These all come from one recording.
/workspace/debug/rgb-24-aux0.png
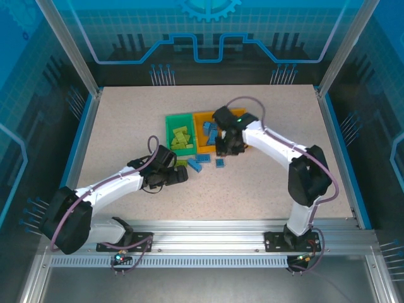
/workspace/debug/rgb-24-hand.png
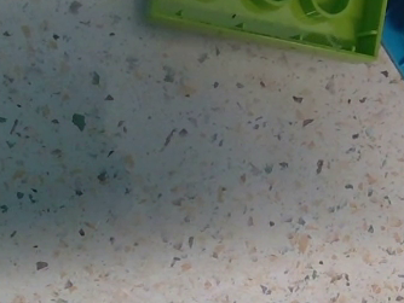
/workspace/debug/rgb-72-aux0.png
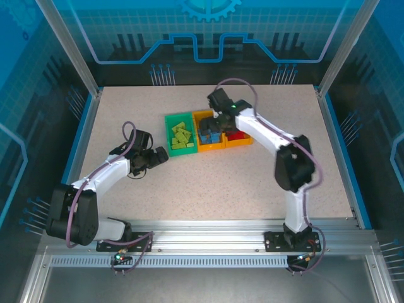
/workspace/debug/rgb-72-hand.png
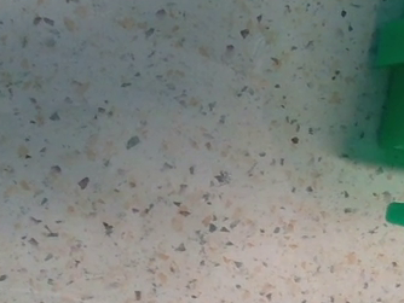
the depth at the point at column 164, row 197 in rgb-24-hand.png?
0.13 meters
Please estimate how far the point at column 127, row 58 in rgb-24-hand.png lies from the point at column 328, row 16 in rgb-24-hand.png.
0.05 meters
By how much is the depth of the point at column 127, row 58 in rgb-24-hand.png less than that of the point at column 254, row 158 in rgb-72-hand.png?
0.03 meters
